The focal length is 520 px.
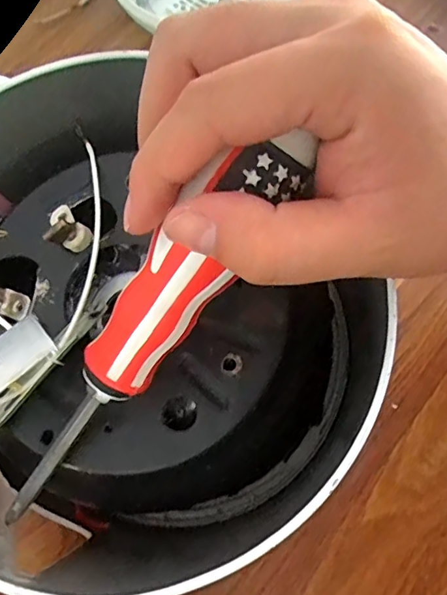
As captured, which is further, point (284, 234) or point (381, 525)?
point (381, 525)

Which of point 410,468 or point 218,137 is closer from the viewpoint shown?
point 218,137

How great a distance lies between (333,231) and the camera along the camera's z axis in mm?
139

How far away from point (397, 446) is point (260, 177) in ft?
0.722

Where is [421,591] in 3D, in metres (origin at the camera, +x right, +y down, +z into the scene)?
(0.106, 0.156, 0.283)

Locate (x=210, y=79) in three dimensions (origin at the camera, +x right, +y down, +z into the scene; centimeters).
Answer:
(-0.3, -5.7, 13.3)

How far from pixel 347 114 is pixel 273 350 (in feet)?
0.328

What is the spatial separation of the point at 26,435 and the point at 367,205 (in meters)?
0.156

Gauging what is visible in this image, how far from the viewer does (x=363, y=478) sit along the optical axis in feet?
0.995

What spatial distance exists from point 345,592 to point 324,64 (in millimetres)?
272

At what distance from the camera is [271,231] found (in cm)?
13.4

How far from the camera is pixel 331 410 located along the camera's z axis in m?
0.293

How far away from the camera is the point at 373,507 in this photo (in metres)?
0.299

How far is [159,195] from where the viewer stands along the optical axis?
5.86 inches

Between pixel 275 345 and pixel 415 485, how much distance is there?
161 mm

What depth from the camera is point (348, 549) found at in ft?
0.960

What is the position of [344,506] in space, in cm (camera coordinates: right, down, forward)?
(6.9, 11.8, 30.0)

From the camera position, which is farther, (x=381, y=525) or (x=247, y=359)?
(x=381, y=525)

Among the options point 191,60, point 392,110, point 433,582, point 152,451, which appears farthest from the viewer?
point 433,582

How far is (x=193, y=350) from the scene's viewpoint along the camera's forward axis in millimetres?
205

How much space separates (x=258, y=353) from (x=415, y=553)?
0.172 meters

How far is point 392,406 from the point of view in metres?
0.313

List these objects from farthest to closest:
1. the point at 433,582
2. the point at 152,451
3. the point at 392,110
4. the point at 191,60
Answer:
1. the point at 433,582
2. the point at 152,451
3. the point at 191,60
4. the point at 392,110
